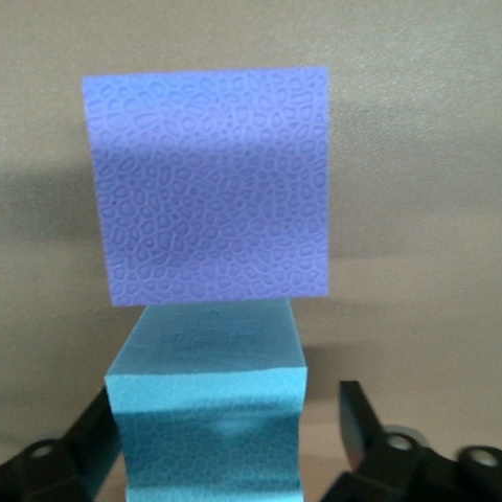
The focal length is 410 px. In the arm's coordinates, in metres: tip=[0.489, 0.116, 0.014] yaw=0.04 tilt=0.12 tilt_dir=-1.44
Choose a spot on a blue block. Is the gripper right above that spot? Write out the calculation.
Blue block: pixel (206, 413)
Going straight down, the gripper lands at: (234, 399)
Gap right in the picture ≈ -0.005 m
Gap up in the picture ≈ 0.024 m (measured in the arm's xy plane; from this camera angle, the point appears below the landing spot)
Picture right, in the arm's axes = (cos(yaw), sin(yaw)) = (cos(0.04), sin(0.04)) = (0.999, 0.040)
Picture up, in the arm's axes = (-sin(yaw), cos(yaw)) = (-0.040, 0.999)
Move = gap right × picture right + gap up × picture up = -0.005 × (0.999, 0.040) + 0.024 × (-0.040, 0.999) = (-0.006, 0.024) m
New position = tip + move = (0.489, 0.116) + (-0.006, 0.024) = (0.483, 0.140) m
Distance to move = √((-0.006)² + 0.024²) = 0.025 m
Lined up (within 0.02 m)? 0.025 ≥ 0.02, so no
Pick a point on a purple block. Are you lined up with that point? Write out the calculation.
Purple block: pixel (208, 184)
Going straight down, the gripper lands at: (234, 399)
Gap right in the picture ≈ -0.001 m
Gap up in the picture ≈ 0.089 m
Picture right, in the arm's axes = (cos(yaw), sin(yaw)) = (cos(0.04), sin(0.04)) = (0.999, 0.040)
Picture up, in the arm's axes = (-sin(yaw), cos(yaw)) = (-0.040, 0.999)
Move = gap right × picture right + gap up × picture up = -0.001 × (0.999, 0.040) + 0.089 × (-0.040, 0.999) = (-0.005, 0.089) m
New position = tip + move = (0.489, 0.116) + (-0.005, 0.089) = (0.484, 0.205) m
Distance to move = √((-0.005)² + 0.089²) = 0.089 m
Lined up (within 0.02 m)? 0.089 ≥ 0.02, so no
